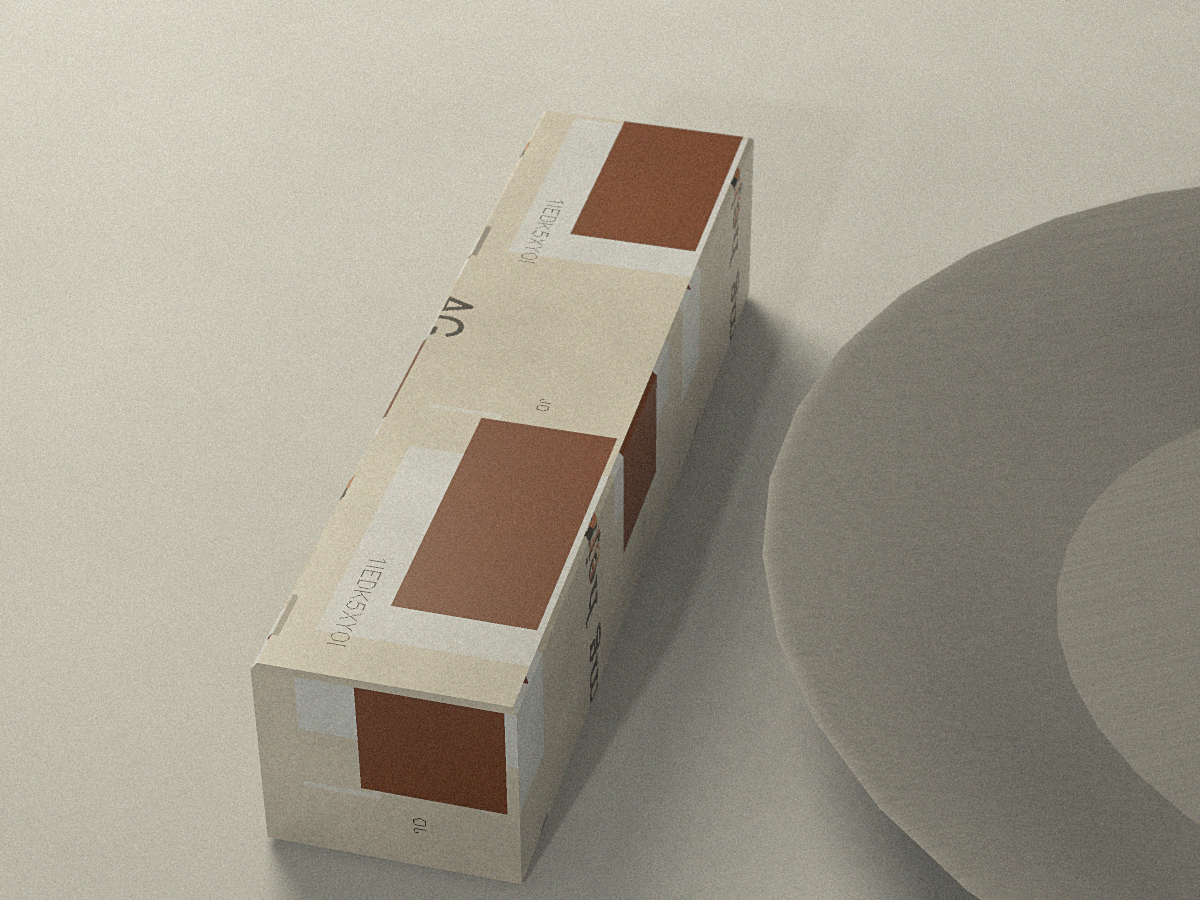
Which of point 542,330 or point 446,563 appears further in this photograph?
point 542,330

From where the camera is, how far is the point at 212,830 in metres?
0.468

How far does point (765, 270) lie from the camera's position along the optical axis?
1.944 feet

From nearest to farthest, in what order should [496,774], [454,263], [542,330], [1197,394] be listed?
[496,774]
[542,330]
[1197,394]
[454,263]

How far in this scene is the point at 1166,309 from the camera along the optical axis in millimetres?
559

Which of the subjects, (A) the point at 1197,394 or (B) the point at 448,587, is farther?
(A) the point at 1197,394

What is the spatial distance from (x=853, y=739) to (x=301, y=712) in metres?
0.085

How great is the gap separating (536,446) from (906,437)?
0.075 m

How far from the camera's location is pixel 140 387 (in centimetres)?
56.2

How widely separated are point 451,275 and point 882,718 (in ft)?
0.552

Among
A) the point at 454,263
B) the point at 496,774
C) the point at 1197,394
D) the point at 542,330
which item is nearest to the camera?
the point at 496,774

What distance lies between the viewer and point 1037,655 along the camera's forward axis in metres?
0.491

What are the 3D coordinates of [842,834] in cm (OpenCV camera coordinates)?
(3.8, 6.1, 46.6)

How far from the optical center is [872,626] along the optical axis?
48.2 centimetres

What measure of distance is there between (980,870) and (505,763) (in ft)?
0.237

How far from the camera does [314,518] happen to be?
53.0cm

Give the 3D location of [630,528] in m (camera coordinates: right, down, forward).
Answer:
(0.005, 0.013, 0.500)

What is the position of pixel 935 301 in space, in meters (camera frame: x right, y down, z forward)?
(0.062, -0.028, 0.548)

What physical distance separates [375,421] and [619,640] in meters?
0.077

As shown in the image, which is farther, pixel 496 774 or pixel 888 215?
pixel 888 215

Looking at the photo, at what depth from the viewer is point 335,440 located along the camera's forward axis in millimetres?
548

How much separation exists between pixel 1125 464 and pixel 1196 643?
0.049 metres

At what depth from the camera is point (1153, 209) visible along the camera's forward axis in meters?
0.573
